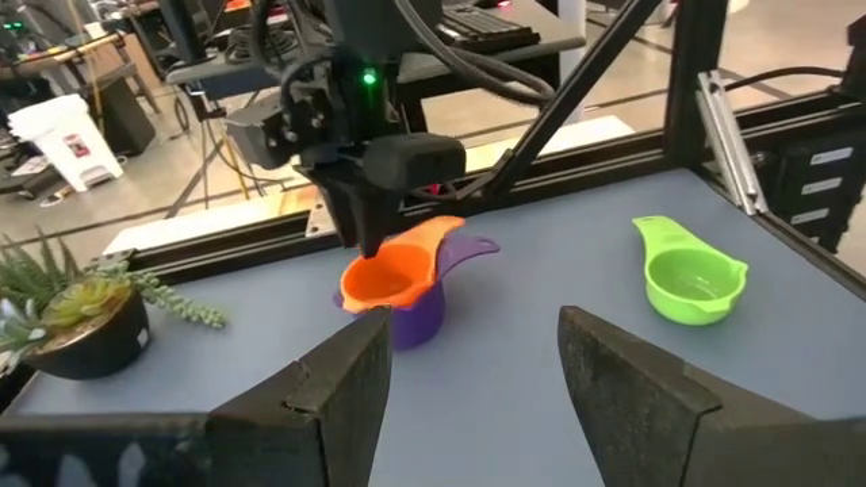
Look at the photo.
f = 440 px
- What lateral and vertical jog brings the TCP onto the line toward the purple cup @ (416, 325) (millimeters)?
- left by 27 mm, down by 122 mm
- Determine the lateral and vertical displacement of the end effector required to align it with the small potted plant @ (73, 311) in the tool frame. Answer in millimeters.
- left by 321 mm, down by 122 mm
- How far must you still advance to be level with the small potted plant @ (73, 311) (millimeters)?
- ~231 mm
